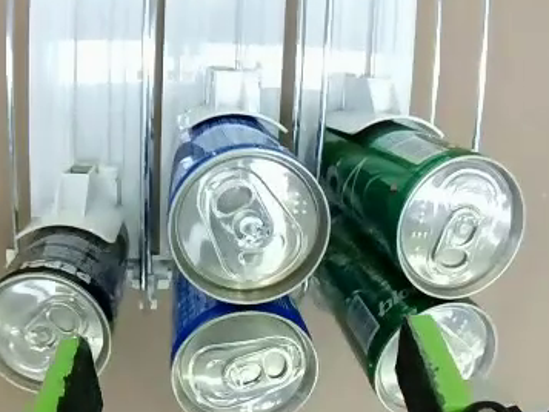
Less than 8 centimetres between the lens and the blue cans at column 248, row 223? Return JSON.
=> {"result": false}
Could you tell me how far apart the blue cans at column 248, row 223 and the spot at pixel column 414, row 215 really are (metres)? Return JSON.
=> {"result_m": 0.056}
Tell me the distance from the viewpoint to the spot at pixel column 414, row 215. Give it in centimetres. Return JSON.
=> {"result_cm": 18.3}
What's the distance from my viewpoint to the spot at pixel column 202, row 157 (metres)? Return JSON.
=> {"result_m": 0.187}
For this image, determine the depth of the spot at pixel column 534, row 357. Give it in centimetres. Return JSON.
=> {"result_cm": 39.1}
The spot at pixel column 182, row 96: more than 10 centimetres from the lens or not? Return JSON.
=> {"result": true}
